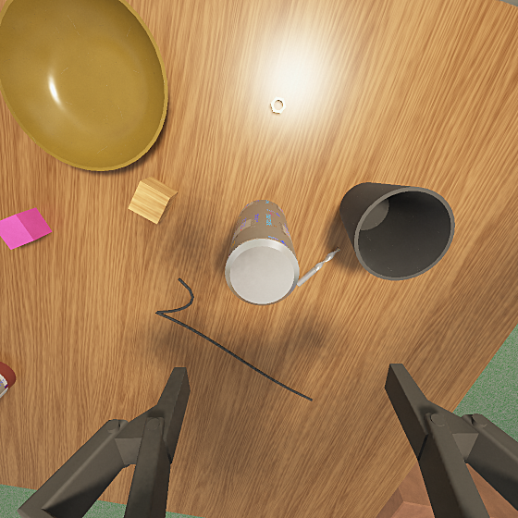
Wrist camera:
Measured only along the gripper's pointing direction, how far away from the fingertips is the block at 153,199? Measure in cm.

18.6 centimeters

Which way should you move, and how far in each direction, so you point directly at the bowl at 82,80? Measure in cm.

left: 17.7 centimeters / up: 13.9 centimeters

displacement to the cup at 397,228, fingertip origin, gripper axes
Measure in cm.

right: 12.5 centimeters / up: 0.7 centimeters / forward: 18.1 centimeters

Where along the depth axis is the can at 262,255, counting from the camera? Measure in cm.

20.3 centimeters

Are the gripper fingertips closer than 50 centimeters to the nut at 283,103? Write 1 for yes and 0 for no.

1

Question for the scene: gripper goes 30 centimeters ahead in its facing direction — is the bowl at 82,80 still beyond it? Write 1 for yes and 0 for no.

0

